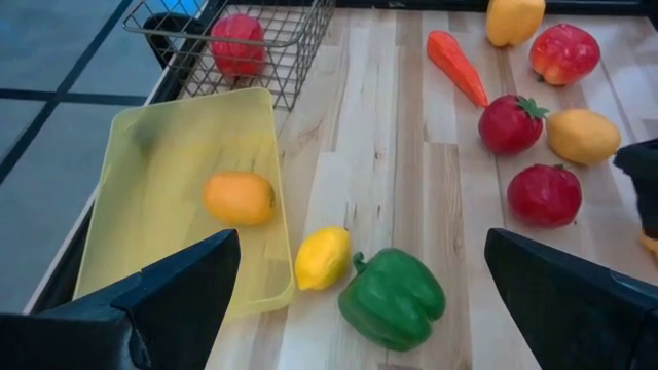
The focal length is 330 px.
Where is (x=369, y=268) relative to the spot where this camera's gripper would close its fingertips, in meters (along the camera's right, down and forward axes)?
(0.021, 0.048, 0.171)

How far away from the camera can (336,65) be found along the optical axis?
1.691 ft

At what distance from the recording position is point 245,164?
0.424 m

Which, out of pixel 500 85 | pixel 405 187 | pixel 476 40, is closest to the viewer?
pixel 405 187

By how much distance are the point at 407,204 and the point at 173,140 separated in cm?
31.2

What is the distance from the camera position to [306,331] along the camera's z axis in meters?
0.319

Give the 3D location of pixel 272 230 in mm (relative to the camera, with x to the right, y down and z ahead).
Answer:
(-66, 47, 374)

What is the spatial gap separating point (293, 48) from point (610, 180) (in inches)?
18.58

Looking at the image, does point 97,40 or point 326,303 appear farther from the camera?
point 97,40

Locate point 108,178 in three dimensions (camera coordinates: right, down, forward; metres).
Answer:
(-0.240, -0.011, 0.355)

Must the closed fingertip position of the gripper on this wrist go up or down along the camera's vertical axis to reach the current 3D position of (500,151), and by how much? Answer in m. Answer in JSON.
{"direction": "up", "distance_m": 0.063}

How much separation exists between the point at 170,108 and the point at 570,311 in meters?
0.428

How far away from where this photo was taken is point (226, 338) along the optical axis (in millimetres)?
319

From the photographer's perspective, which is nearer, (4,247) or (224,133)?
(224,133)

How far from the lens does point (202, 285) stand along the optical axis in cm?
8.3

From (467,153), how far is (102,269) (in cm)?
42.2

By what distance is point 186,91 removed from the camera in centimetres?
50.0

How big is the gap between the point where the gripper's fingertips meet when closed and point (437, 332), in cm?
25.1

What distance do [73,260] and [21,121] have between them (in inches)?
75.77

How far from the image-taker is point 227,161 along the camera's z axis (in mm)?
428

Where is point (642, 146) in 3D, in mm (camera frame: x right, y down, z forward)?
(250, -34, 266)

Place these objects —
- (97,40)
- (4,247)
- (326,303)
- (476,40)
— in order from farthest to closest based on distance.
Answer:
(97,40)
(4,247)
(476,40)
(326,303)

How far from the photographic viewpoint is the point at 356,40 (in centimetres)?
54.5

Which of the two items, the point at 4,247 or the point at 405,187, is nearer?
the point at 405,187

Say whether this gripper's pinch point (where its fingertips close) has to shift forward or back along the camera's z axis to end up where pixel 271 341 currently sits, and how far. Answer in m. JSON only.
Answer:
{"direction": "forward", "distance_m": 0.206}

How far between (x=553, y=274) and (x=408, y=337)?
212mm

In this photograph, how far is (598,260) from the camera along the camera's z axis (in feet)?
1.114
